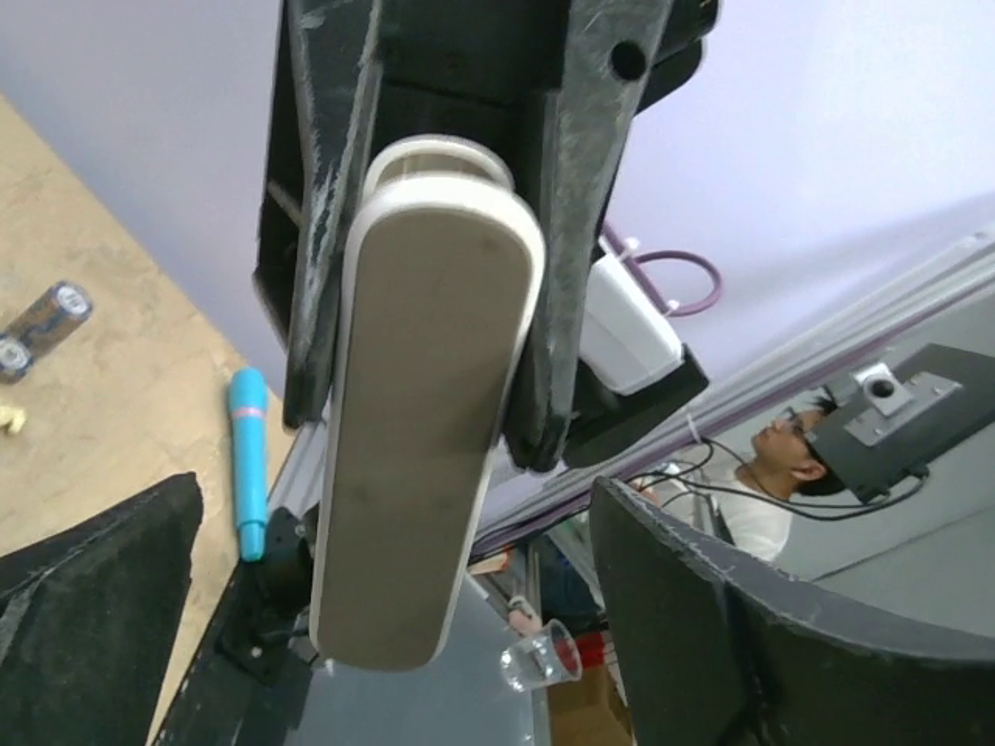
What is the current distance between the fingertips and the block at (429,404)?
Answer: 4.8 cm
